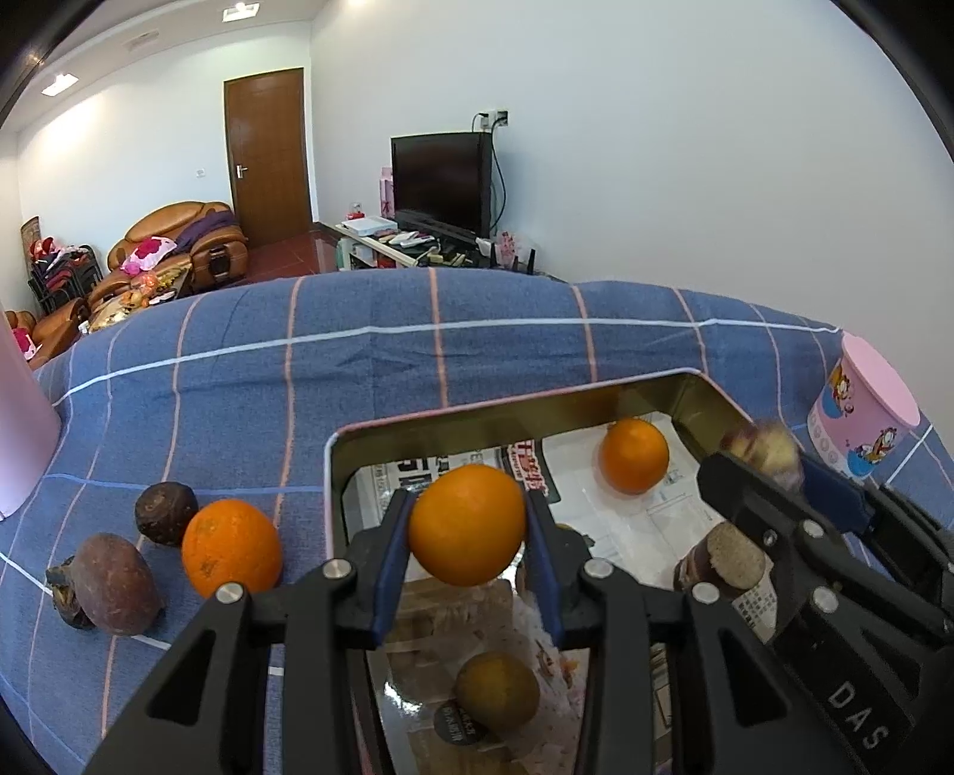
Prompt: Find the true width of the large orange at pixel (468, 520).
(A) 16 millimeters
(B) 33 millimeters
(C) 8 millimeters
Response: B

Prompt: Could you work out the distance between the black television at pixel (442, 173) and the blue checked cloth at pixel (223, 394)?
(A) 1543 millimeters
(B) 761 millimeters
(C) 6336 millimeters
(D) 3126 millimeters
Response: A

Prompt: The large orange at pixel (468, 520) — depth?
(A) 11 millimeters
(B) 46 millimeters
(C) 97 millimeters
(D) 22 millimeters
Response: C

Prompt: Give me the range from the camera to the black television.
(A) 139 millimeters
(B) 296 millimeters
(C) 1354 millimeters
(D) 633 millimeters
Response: C

